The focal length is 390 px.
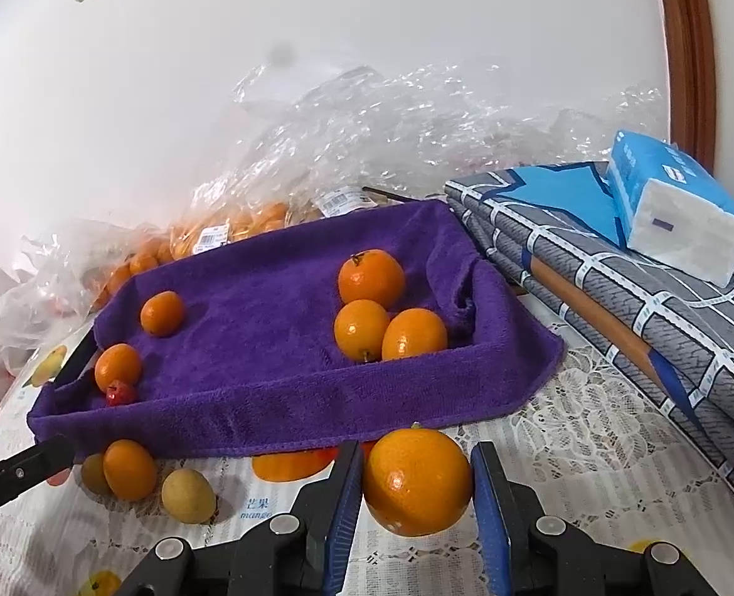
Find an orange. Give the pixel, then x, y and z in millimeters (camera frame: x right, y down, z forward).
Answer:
(416, 482), at (13, 50, 96)

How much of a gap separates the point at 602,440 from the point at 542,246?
0.112 meters

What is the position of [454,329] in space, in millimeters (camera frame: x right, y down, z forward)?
(47, 16, 203)

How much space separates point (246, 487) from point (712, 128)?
0.657 meters

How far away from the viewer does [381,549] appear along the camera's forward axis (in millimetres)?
124

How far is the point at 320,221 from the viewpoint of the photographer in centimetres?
34.0

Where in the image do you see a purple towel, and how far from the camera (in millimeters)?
(260, 327), 269 millimeters

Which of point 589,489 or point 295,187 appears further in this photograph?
point 295,187

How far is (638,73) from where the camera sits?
375 millimetres

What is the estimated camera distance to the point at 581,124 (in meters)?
0.400

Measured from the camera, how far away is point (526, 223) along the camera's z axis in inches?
8.64

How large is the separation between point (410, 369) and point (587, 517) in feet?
0.312

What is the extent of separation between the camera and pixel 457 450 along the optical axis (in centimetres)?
10.6

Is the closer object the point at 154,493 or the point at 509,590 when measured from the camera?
the point at 509,590

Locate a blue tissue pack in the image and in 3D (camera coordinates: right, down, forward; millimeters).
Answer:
(674, 209), at (187, -64, 181)

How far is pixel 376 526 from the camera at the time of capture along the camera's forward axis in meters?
0.134

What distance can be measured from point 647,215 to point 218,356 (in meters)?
0.300

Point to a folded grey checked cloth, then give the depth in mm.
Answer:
(723, 327), 140 mm

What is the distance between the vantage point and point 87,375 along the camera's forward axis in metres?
0.244

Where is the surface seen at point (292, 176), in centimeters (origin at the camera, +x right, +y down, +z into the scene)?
(-9.0, -14.4, 43.5)

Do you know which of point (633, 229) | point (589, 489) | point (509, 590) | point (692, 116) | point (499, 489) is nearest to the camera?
point (509, 590)
